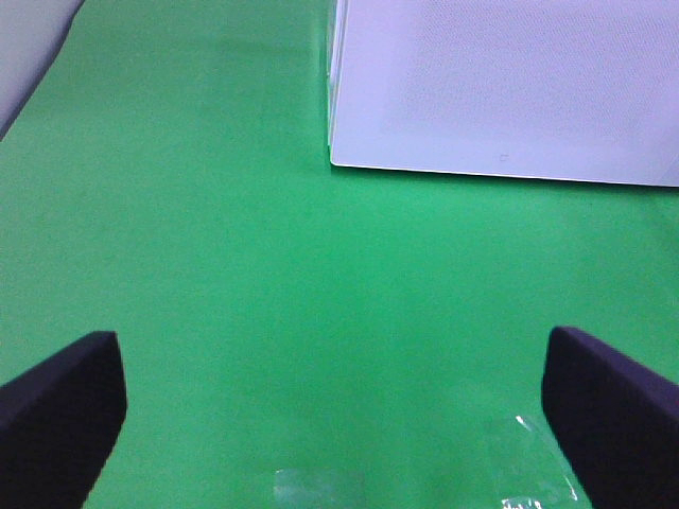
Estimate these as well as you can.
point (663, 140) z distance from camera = 47.4 centimeters
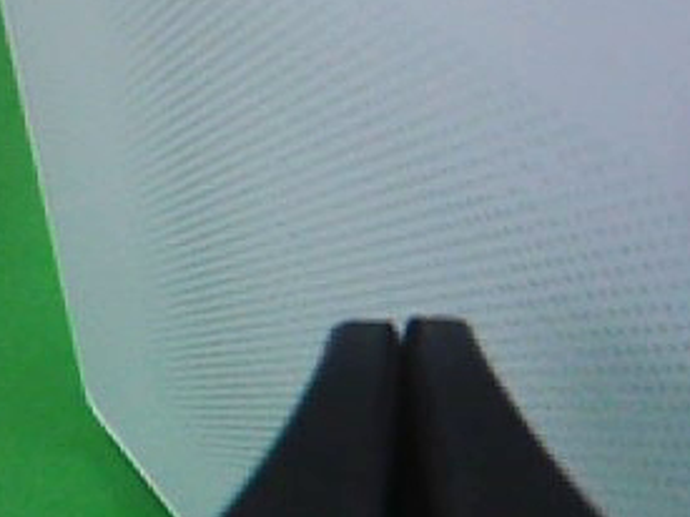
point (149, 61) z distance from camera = 21.0 centimeters
